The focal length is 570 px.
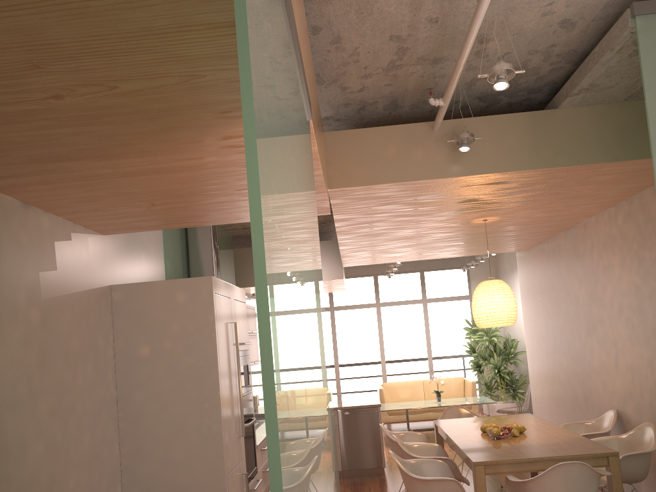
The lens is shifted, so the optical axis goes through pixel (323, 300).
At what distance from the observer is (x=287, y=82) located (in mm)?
1181

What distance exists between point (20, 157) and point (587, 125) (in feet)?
11.2

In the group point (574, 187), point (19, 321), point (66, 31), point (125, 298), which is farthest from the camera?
point (574, 187)

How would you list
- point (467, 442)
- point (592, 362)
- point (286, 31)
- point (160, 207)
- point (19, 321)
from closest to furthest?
point (286, 31) < point (19, 321) < point (160, 207) < point (467, 442) < point (592, 362)

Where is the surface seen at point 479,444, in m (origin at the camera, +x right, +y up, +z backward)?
(1.28, -1.18, -4.65)

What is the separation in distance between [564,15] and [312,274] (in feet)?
8.28

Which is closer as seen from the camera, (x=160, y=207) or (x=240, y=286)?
(x=160, y=207)

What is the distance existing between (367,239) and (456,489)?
2798 millimetres

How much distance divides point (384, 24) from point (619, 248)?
3.42 meters

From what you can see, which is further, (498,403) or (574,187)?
(498,403)

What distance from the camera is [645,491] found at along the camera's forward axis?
5.11 meters

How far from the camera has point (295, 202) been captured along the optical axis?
1130 millimetres

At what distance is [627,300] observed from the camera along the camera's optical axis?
16.9 feet

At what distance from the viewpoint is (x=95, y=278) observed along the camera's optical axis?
3732mm

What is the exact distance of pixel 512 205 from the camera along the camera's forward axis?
486cm

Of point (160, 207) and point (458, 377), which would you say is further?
point (458, 377)

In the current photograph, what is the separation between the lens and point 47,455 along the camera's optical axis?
298 cm

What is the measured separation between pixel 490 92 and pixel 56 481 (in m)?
3.68

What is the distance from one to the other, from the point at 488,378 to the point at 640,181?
7457mm

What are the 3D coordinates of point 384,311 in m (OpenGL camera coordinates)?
(1.34, -0.24, -12.43)

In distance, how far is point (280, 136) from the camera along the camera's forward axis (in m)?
0.94

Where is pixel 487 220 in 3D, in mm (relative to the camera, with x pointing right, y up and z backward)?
(1588, 777, -5476)

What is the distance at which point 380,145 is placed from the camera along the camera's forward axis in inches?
152
